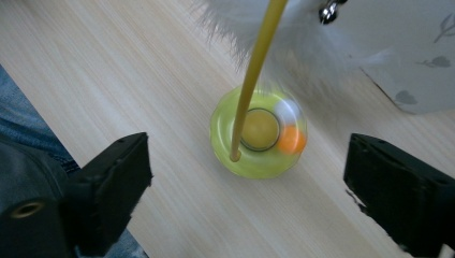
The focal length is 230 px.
[request] How far back from the lens is the orange ball at (291,142)?
[A] 4.6cm
[B] 19.9cm
[C] 12.2cm
[D] 7.5cm
[reply] B
[request] check: width of the orange ball at (291,142) < 1.2cm?
[A] No
[B] Yes
[reply] A
